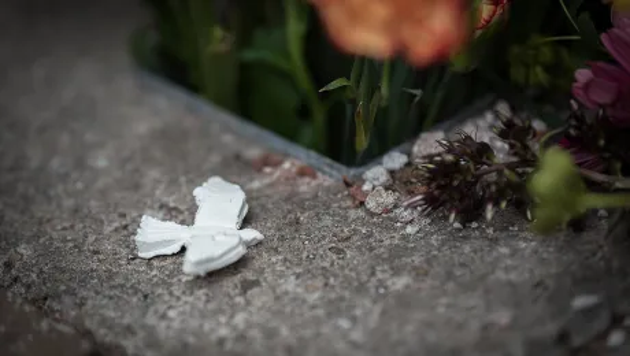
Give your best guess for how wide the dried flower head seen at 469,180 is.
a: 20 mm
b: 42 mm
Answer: b: 42 mm
